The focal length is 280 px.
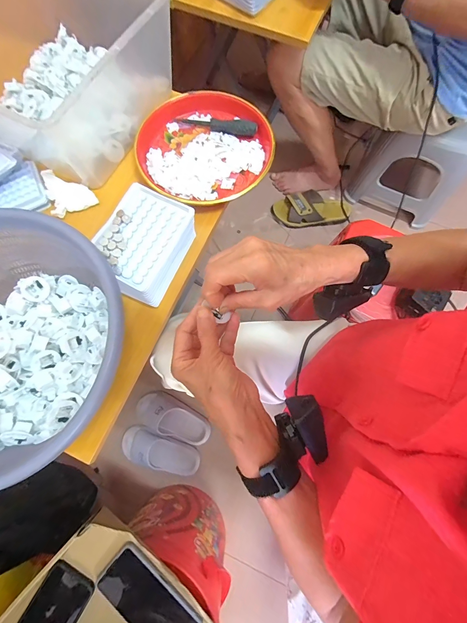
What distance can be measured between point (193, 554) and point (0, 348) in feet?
1.572

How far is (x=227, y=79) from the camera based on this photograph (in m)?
1.109

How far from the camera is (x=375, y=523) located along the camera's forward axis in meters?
0.195

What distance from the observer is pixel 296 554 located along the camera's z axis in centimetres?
25.5

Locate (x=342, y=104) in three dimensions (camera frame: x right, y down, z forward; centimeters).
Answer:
(27.7, -52.4, 72.1)

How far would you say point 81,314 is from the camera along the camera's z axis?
387 mm

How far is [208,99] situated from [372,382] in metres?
0.515

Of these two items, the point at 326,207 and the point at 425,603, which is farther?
the point at 326,207

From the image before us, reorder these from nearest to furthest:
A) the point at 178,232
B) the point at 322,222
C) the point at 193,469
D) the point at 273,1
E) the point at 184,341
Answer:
1. the point at 184,341
2. the point at 178,232
3. the point at 273,1
4. the point at 193,469
5. the point at 322,222

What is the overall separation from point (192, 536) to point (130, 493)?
344mm

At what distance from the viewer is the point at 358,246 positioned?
30.0 centimetres

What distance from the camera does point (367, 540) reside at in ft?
0.632

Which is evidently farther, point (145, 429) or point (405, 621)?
point (145, 429)

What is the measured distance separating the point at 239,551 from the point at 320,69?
1.218 m

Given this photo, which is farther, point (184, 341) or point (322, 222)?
point (322, 222)

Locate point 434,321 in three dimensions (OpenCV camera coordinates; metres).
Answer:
(0.165, 0.008, 0.233)

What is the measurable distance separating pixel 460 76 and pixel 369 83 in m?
0.179

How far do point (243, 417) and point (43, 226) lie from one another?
308 mm

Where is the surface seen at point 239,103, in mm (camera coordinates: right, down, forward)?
(10, -353, 482)

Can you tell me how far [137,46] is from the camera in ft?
1.547

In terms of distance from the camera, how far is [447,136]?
0.732 metres

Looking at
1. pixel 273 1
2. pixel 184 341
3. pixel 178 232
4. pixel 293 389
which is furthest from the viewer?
pixel 273 1

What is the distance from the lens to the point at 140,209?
385mm
